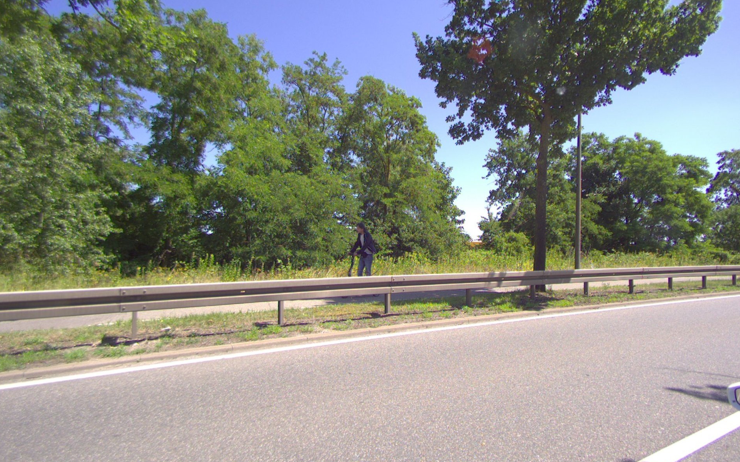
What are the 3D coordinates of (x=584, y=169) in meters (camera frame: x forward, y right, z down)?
(34.84, 19.51, -5.42)

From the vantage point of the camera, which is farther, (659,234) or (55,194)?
(659,234)

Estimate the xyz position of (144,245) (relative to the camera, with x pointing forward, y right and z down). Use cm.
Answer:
(1865, -1089, 69)

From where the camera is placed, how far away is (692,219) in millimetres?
31491

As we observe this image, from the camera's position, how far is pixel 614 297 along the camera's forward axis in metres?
9.15

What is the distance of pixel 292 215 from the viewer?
1456 cm

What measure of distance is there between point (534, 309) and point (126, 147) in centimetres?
2237

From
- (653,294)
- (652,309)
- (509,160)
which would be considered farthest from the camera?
(509,160)

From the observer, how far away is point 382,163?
25.2 m

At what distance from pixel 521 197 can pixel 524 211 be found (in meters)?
0.99

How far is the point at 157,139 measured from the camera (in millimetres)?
17107

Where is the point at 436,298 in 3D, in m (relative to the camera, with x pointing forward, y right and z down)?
(8.48, 1.47, 1.45)

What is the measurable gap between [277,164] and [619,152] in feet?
109

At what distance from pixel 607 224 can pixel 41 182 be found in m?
39.3

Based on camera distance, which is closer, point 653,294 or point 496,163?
point 653,294

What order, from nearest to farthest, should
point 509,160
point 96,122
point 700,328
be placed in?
point 700,328
point 96,122
point 509,160

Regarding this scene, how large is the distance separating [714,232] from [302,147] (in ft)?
132

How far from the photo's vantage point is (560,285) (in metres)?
11.9

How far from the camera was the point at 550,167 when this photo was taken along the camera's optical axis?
28.8 meters

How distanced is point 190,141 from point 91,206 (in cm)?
638

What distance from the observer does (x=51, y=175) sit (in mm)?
11615

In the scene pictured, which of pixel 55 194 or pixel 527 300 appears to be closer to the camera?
pixel 527 300

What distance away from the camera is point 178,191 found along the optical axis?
52.2 ft
